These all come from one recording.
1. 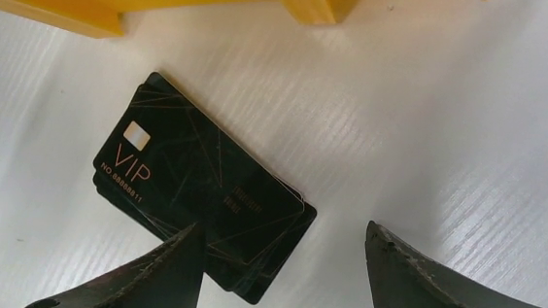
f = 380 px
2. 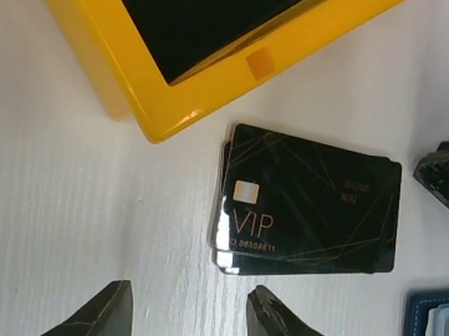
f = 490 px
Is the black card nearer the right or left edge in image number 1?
left
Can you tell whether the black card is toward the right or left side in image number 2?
right
